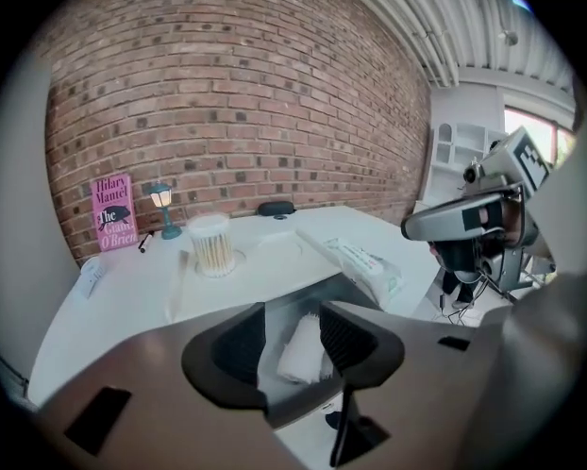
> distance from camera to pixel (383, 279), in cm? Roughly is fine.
23 cm.
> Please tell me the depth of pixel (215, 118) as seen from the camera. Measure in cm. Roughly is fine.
38 cm.
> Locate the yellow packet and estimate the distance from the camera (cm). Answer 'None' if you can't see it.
None
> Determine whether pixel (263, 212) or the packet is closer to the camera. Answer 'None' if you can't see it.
The packet.
